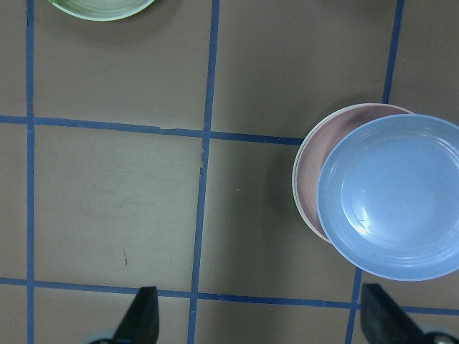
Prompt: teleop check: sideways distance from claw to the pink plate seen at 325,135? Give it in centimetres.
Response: 11.3 cm to the right

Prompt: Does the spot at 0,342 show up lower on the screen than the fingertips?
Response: Yes

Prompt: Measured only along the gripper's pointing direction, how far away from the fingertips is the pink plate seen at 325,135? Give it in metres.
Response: Approx. 0.299 m

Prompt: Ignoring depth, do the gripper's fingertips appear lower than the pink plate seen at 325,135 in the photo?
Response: Yes

